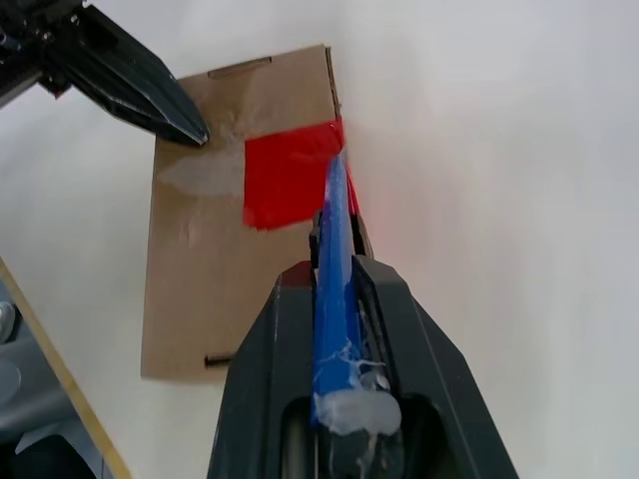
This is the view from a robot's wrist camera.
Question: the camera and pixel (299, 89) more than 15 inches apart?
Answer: No.

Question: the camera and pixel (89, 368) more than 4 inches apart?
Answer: Yes.

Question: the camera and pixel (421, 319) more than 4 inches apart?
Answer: No.

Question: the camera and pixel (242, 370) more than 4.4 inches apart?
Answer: No.

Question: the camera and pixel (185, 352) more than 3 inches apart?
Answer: Yes.

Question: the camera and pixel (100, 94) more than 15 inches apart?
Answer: No.

